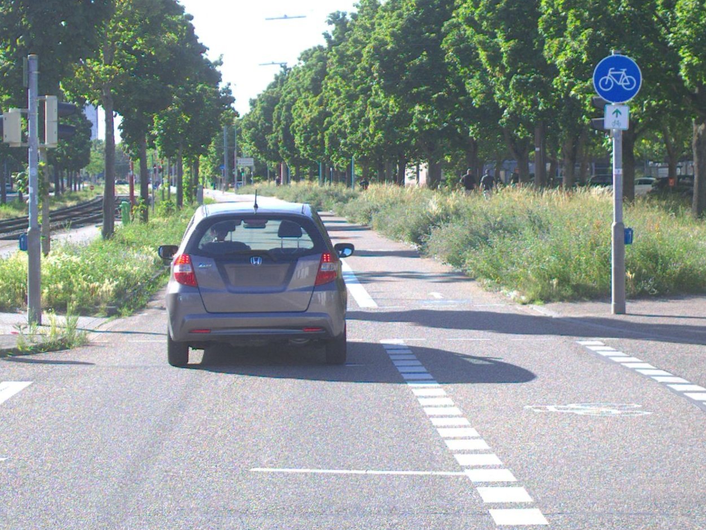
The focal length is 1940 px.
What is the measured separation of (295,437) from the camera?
12.7 m

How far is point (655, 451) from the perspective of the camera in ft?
39.2

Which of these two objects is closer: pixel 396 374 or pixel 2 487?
pixel 2 487

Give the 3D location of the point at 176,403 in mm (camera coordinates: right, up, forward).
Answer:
(-1337, -1041, 14728)

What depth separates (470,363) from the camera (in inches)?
711

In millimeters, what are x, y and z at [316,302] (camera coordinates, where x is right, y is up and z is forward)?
(-322, -326, 17064)

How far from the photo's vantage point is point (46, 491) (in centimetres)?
1043

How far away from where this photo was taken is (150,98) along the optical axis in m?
49.9

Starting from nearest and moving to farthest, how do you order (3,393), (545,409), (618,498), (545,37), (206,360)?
1. (618,498)
2. (545,409)
3. (3,393)
4. (206,360)
5. (545,37)

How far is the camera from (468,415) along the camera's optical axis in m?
13.9

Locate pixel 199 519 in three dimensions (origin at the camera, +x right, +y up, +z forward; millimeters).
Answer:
(-752, -1235, 9492)

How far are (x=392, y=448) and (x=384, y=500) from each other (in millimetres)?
2012

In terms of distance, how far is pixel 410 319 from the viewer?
78.8ft

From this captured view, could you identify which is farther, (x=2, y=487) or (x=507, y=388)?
(x=507, y=388)

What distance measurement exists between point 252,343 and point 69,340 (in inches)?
143

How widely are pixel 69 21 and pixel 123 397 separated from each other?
1450 centimetres

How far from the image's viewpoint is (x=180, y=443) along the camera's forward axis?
40.2ft

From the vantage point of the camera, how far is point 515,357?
1893 centimetres

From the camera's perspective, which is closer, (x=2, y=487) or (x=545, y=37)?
(x=2, y=487)

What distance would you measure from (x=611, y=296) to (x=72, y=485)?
54.0 feet

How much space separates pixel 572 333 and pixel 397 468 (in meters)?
11.0

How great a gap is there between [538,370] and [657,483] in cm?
681

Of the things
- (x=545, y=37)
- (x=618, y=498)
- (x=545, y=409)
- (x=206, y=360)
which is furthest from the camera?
(x=545, y=37)
